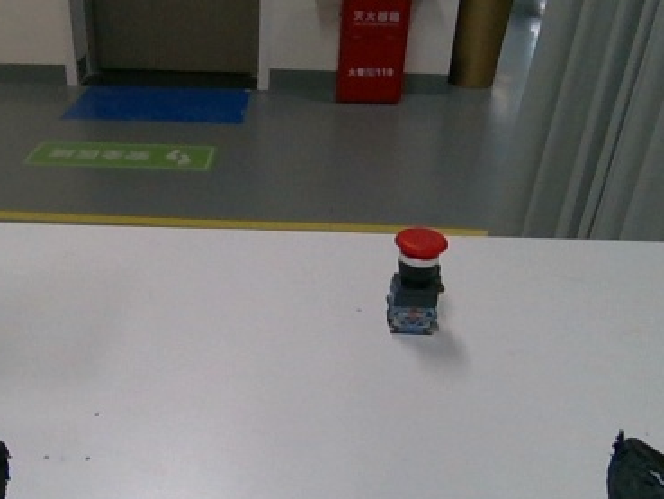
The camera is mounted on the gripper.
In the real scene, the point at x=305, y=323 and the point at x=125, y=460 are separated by 192 millimeters, point to point.
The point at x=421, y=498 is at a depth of 404 millimeters.
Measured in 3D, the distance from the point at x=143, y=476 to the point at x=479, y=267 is 371 millimeters.
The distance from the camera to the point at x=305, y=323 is 556 millimeters.
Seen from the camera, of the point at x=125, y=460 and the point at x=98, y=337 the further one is the point at x=98, y=337.
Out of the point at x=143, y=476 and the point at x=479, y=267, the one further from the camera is the point at x=479, y=267.
